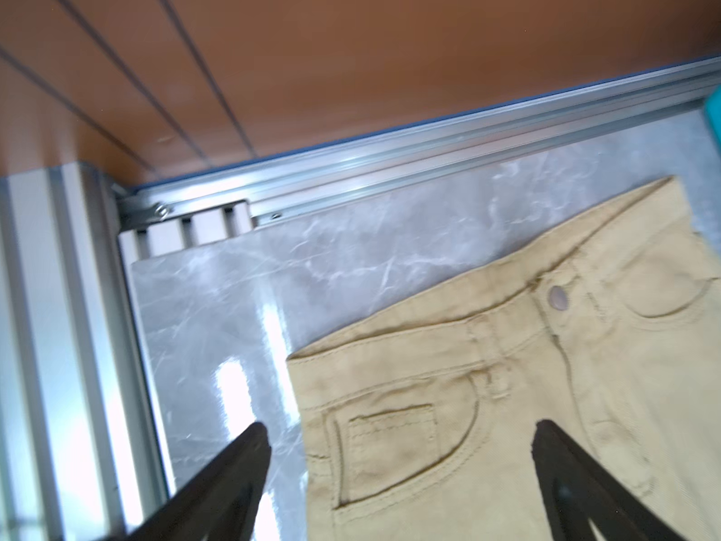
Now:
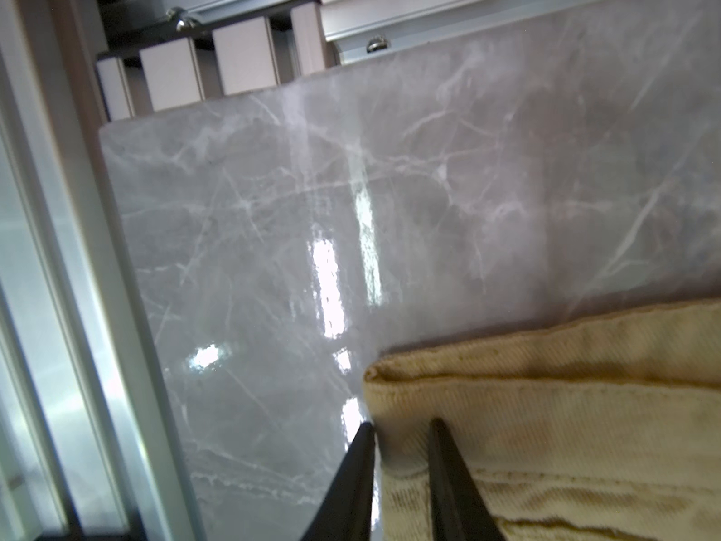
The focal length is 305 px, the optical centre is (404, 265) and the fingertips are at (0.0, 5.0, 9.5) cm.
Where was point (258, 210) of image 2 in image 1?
[221, 292]
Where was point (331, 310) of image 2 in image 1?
[261, 333]
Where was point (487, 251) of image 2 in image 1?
[331, 293]
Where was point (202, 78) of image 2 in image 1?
[185, 237]
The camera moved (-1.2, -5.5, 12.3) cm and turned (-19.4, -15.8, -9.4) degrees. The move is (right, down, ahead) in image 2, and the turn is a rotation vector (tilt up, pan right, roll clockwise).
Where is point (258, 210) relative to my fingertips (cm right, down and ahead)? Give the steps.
Match in image 1: (221, 292)
Lens distortion: small
Without the rotation = (221, 292) rotated by (19.4, 15.8, 9.4) degrees = (323, 168)
Disparity in x = 323 - 258 = 65 px
Pixels from centre = 323 - 404 = -81 px
Depth = (focal length · move right - pixels from centre · move ahead) / disparity = (305 · (-1.2) - (-81) · 12.3) / 65 = (-366 - (-996.3)) / 65 = 630.3 / 65 = 9.7 cm
Right of the camera ≈ -4.7 cm
Down from the camera ≈ -1.6 cm
From the fingertips = (right, down, depth) - fingertips = (-4.7, -1.6, 9.7) - (0.0, 5.0, 9.5) = (-4.7, -6.6, 0.2) cm
Between the fingers? no
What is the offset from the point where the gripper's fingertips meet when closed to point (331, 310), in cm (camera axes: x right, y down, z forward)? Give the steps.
Match in image 1: (261, 333)
Lens distortion: small
Without the rotation = (261, 333) rotated by (19.4, 15.8, 9.4) degrees = (355, 211)
Disparity in y = 211 - 310 = -99 px
Pixels from centre = 211 - 265 = -54 px
Depth = (focal length · move down - pixels from centre · move ahead) / disparity = (305 · (-5.5) - (-54) · 12.3) / (-99) = (-1677.5 - (-664.2)) / (-99) = -1013.3 / (-99) = 10.2 cm
Right of the camera = (x - centre x) · depth / focal length = (331 - 404) · 10.2 / 305 = -2.4 cm
Down from the camera = (y - centre y) · depth / focal length = (310 - 265) · 10.2 / 305 = 1.5 cm
From the fingertips = (right, down, depth) - fingertips = (-2.4, 1.5, 10.2) - (0.0, 5.0, 9.5) = (-2.4, -3.5, 0.7) cm
Between the fingers? no
